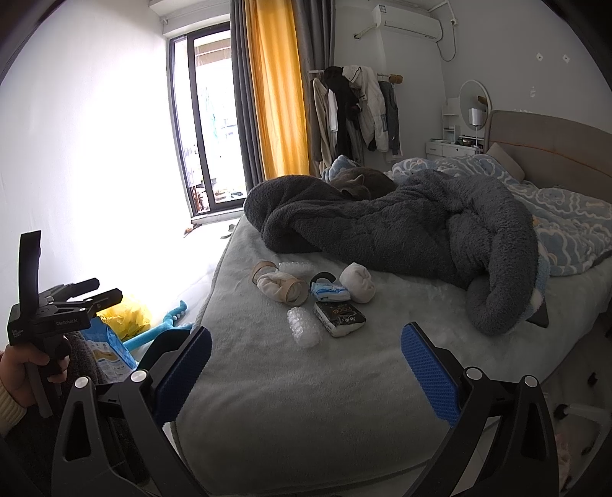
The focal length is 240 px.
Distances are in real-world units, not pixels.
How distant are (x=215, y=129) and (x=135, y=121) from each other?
0.98m

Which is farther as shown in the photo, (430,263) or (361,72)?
(361,72)

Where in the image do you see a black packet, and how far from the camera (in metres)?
[339, 318], 0.319 metres

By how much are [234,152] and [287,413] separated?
8.322ft

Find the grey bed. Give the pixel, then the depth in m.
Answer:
(268, 382), 0.255 m

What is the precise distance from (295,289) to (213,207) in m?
2.41

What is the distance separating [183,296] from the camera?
1217mm

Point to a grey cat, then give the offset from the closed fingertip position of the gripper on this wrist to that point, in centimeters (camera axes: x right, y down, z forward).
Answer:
(363, 184), offset (18.3, -27.0, 57.4)

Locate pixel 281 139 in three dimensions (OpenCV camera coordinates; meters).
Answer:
(-0.218, -1.051, 1.900)

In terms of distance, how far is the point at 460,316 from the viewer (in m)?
0.32

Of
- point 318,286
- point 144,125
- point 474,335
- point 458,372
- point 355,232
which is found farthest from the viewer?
point 144,125

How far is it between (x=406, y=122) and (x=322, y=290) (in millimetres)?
2452

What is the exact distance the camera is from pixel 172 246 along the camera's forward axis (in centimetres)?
186.3

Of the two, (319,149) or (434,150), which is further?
(434,150)

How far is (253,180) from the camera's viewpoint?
6.714ft

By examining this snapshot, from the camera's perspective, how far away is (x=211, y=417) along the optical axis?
211 millimetres

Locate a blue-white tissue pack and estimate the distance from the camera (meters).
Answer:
(329, 293), 0.362 meters

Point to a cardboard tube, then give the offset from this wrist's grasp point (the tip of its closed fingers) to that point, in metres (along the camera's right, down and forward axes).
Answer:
[262, 270], offset (-0.083, -0.012, 0.310)

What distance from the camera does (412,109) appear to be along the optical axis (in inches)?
76.64

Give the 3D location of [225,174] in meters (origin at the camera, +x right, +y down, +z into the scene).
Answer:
(-0.880, -0.921, 2.372)

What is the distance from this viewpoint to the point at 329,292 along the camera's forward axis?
14.29 inches

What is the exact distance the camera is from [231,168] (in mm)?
2351

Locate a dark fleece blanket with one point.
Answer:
(402, 233)
